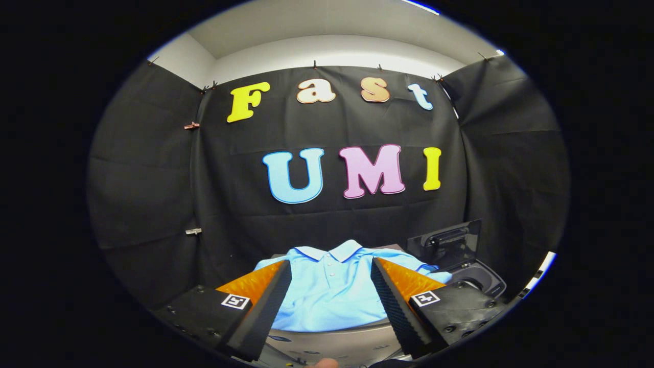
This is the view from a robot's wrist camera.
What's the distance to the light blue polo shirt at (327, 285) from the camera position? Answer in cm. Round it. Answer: 27 cm
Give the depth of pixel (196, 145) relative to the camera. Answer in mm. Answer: 765 mm
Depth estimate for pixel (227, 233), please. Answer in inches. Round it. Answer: 32 in
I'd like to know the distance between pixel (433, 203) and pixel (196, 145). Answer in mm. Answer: 1550 mm
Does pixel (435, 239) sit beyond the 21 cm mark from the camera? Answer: yes
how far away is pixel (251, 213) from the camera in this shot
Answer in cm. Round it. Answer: 84 cm
